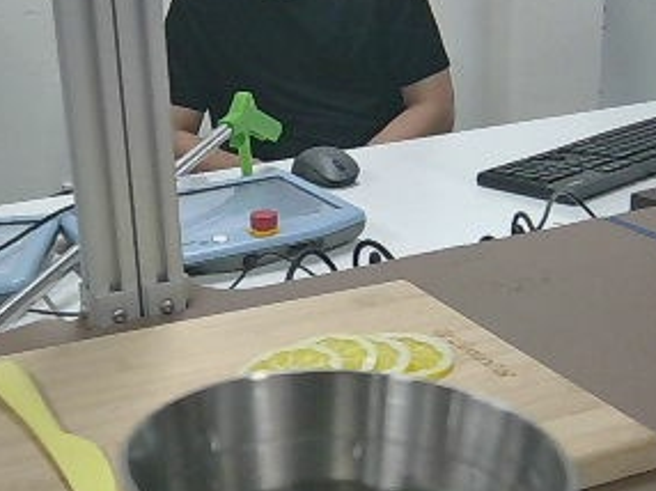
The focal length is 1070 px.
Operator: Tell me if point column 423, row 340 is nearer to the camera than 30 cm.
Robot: no
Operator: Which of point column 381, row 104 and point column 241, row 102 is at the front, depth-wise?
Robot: point column 241, row 102
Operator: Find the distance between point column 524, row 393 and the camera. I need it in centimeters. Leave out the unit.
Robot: 55.4
